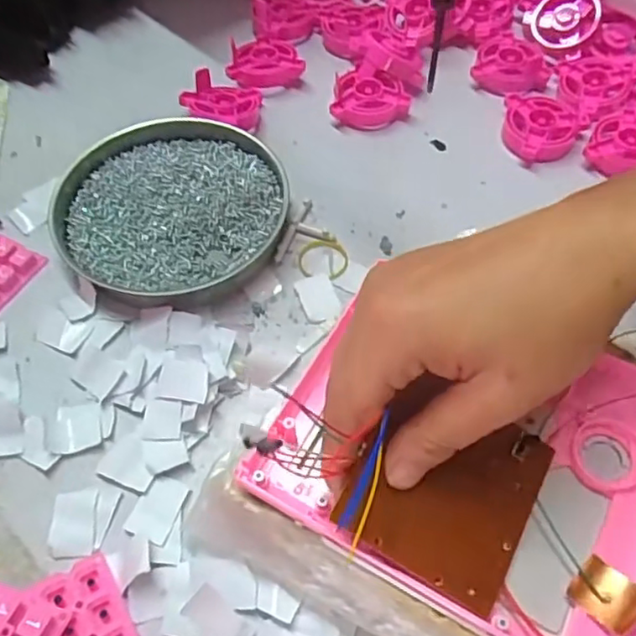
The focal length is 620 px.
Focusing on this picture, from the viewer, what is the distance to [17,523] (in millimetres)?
291

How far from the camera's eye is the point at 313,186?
0.403m

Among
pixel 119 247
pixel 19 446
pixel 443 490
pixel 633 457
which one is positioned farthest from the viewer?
pixel 119 247

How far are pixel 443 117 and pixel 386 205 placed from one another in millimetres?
94

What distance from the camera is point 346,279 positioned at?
1.182 ft

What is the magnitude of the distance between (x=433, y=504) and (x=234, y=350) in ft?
0.450

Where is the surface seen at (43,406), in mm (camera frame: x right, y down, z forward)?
(-141, 45, 318)

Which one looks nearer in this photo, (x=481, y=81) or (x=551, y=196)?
(x=551, y=196)

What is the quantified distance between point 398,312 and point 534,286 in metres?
0.044

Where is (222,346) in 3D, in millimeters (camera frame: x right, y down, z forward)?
(-50, 15, 324)

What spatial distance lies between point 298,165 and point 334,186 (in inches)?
1.18

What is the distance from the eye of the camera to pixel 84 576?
0.887 feet

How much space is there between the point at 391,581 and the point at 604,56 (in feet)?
1.288

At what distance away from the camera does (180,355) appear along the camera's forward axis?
1.056 feet

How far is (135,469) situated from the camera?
300mm

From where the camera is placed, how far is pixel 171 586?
0.895 feet

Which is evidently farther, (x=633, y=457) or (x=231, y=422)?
(x=231, y=422)

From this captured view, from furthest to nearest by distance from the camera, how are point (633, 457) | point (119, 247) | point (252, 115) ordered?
point (252, 115) > point (119, 247) > point (633, 457)

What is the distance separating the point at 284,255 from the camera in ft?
1.214

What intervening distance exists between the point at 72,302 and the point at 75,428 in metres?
0.077

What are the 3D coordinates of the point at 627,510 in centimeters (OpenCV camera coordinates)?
(12.8, 8.0, 25.7)

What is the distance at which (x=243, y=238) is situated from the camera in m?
0.373

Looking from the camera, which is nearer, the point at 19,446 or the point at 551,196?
the point at 19,446
